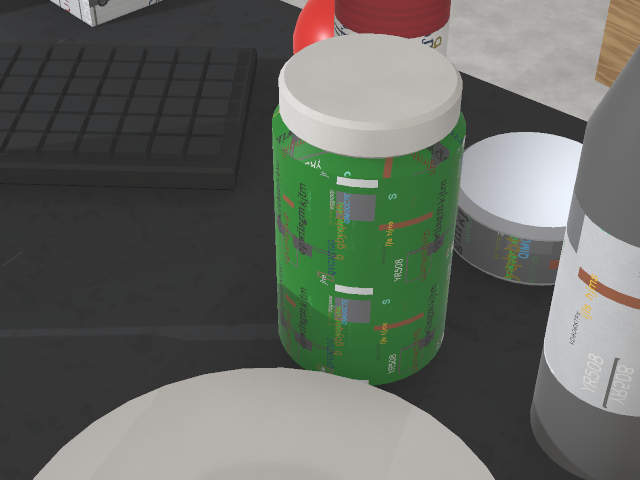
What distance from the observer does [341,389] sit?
1.366 ft

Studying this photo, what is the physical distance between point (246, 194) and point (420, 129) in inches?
7.76

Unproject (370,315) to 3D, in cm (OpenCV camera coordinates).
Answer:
(2.0, 2.9, 40.3)

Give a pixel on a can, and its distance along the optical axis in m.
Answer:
[516,205], 0.476 m

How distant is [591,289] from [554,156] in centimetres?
16.9

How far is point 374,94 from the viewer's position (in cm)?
36.7

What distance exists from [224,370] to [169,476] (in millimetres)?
63

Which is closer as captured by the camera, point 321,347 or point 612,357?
point 612,357

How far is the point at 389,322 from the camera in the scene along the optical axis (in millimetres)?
407

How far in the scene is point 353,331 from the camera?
40.9 centimetres

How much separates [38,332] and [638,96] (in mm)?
279

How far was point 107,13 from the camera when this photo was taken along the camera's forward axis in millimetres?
683

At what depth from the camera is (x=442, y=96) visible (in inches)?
14.41

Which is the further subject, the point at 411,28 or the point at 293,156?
the point at 411,28

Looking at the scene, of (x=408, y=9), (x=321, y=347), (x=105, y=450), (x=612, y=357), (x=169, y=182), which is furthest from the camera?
(x=169, y=182)

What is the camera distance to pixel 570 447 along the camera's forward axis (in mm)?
395

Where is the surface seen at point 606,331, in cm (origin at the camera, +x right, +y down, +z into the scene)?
(9.7, 3.1, 35.3)

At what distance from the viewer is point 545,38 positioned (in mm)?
1944
